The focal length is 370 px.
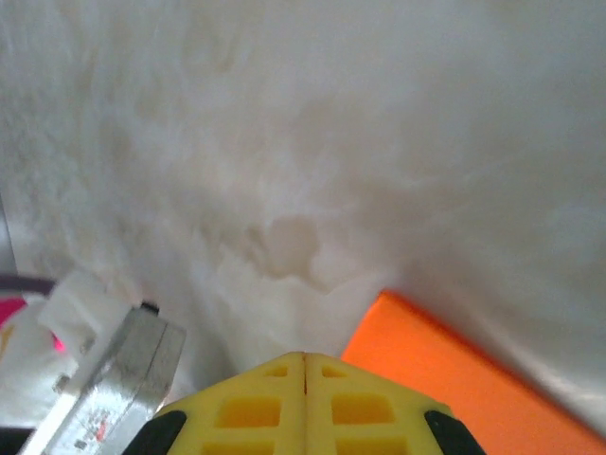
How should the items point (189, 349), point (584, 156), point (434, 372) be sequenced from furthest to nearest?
1. point (189, 349)
2. point (434, 372)
3. point (584, 156)

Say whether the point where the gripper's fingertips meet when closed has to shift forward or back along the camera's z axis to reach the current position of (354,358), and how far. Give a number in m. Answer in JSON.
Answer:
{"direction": "forward", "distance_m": 0.036}

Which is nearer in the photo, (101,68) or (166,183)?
(166,183)

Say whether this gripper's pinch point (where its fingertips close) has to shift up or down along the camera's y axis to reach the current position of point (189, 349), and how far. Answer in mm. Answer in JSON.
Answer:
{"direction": "down", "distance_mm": 34}

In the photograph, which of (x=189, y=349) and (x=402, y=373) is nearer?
(x=402, y=373)

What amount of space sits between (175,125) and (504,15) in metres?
0.144

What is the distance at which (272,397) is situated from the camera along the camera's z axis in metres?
0.070

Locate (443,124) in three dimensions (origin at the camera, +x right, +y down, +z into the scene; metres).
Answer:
(0.037, -0.028, 0.097)

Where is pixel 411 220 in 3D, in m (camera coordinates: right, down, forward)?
(0.032, -0.003, 0.109)

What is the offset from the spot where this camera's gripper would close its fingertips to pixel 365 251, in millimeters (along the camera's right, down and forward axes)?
(20, -29, 29)

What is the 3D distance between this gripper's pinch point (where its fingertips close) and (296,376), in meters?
0.018

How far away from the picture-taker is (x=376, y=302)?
12.1 centimetres

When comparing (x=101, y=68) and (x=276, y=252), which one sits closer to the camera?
(x=276, y=252)

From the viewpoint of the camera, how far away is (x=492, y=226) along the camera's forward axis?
94mm

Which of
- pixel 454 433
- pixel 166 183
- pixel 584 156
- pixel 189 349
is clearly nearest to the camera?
pixel 454 433

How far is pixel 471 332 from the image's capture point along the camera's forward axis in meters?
0.104

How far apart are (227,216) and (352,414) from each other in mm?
113

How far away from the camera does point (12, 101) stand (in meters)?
0.355

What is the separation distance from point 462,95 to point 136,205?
0.193 m

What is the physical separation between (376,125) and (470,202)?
0.035 metres

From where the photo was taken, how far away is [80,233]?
30.1cm

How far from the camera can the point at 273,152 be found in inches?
5.53

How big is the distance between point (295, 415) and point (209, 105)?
13.4cm

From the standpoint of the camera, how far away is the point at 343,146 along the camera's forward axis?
119 mm

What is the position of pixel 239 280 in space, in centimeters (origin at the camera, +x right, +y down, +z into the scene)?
(-2.9, 2.2, 17.1)

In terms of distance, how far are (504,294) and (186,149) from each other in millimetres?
147

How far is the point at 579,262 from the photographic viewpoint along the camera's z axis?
8.4 cm
